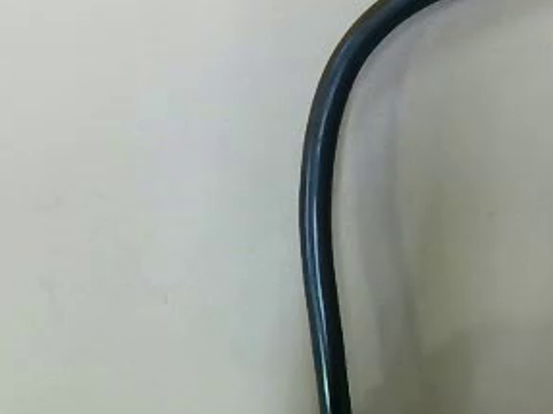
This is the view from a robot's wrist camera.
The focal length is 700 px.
From the camera's point of view, is pixel x=444, y=87 more than 300 millimeters away? Answer yes or no. No
Tell me the distance between the camera and pixel x=151, y=153. ~154 millimeters
In this picture, how far from the camera is pixel x=467, y=233? ~145 millimeters
So how far away from us is pixel x=461, y=39 in this picture? ~143 millimeters
